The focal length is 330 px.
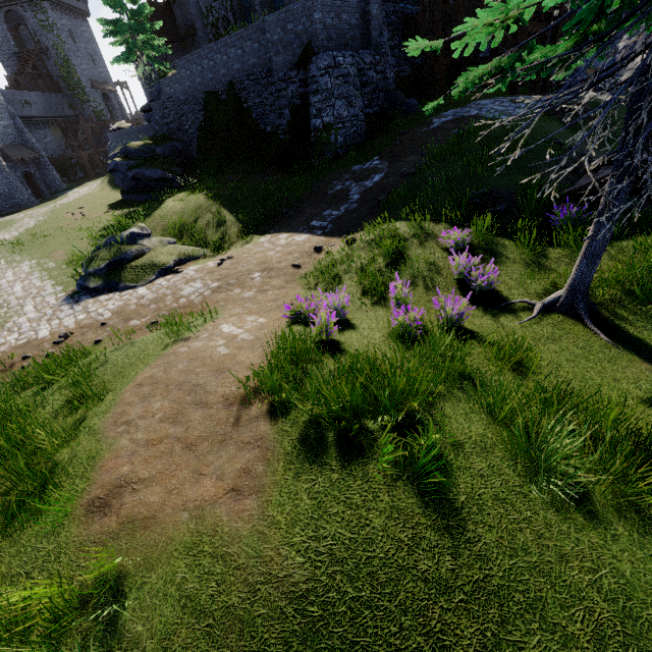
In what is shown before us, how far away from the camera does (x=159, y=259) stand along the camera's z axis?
1165 cm

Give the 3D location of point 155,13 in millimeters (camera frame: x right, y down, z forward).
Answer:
(-15646, -28630, 29891)

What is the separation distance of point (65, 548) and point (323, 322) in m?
4.06

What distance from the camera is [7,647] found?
8.41 feet

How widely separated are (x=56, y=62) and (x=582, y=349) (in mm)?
69465

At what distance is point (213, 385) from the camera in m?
4.80

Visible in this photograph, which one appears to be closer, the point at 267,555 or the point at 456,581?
the point at 456,581

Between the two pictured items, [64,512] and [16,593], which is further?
[64,512]

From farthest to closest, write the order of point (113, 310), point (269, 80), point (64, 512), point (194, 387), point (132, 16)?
1. point (132, 16)
2. point (269, 80)
3. point (113, 310)
4. point (194, 387)
5. point (64, 512)

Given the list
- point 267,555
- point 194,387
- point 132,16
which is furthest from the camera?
point 132,16

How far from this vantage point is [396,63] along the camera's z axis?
1764cm

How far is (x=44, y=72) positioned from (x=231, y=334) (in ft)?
210

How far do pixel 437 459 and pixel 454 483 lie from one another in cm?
25

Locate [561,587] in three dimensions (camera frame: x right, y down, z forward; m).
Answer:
(1.75, 1.94, 2.41)

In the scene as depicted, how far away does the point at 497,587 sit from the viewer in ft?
8.07

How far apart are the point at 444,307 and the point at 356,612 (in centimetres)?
440

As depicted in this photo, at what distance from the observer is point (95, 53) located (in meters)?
51.3

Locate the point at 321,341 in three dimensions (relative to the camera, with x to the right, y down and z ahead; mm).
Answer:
(-78, 270, 5570)

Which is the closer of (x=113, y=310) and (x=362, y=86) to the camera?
(x=113, y=310)

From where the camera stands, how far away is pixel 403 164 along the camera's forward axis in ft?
38.1

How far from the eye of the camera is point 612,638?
7.21 feet

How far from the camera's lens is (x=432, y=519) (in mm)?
2814

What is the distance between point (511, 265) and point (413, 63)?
728 inches
